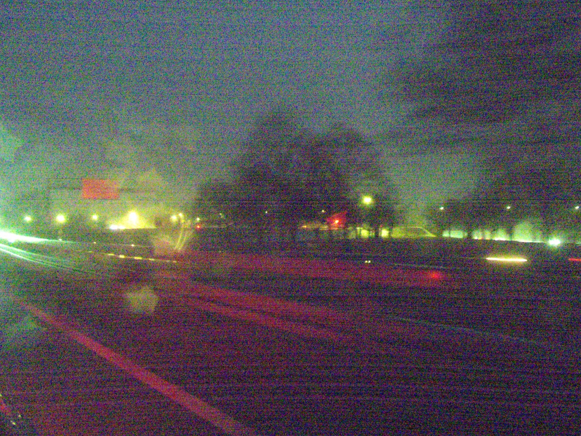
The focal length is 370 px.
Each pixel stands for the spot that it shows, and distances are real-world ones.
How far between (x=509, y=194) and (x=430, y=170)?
5231 cm

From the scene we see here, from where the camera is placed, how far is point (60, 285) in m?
9.89

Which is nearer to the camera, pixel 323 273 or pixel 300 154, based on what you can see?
pixel 323 273

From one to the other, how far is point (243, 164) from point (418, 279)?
2731cm

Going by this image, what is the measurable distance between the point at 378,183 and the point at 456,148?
3135 cm

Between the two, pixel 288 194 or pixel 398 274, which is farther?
pixel 288 194

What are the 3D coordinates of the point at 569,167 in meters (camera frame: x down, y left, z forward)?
(-0.93, -5.25, 6.90)

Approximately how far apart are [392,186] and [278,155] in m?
12.6

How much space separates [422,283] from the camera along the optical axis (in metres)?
11.1

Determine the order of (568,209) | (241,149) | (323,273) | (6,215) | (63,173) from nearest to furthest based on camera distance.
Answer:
(568,209) < (323,273) < (241,149) < (63,173) < (6,215)

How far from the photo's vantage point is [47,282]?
10488 millimetres

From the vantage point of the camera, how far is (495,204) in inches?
2107

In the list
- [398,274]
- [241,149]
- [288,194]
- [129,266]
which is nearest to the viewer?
[398,274]

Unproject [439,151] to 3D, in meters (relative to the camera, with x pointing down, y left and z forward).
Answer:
(-1.39, -3.20, 7.93)

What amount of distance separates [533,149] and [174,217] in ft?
152

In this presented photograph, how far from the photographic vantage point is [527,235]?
718cm

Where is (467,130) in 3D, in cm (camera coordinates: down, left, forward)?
(-191, -396, 827)

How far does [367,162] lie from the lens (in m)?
34.7

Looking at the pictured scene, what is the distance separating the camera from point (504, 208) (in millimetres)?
53151

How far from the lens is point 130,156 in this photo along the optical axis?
154ft

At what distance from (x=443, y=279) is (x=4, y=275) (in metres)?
14.1

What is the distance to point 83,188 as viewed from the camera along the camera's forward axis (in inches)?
1785

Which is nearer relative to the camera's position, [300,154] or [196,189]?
[300,154]
